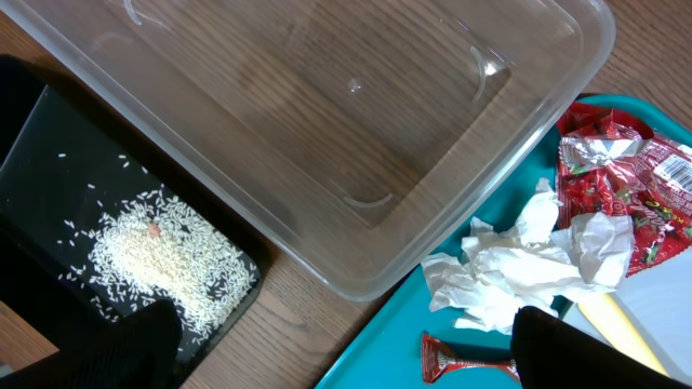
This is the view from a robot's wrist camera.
From the lens, the surface at column 258, row 361 is about 321 mm away.
From the lens, the surface at column 98, row 202 is about 311 mm away.
From the lens, the surface at column 612, row 210 is about 226 mm away.
